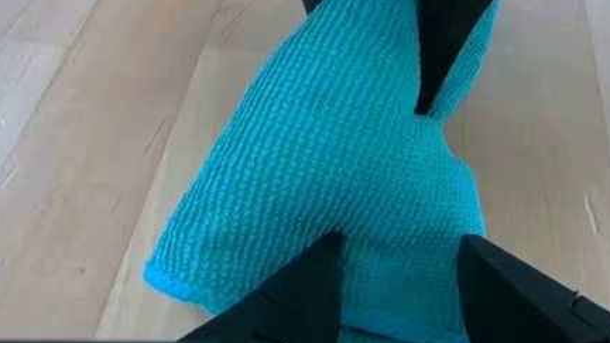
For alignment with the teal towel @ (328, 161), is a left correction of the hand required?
yep

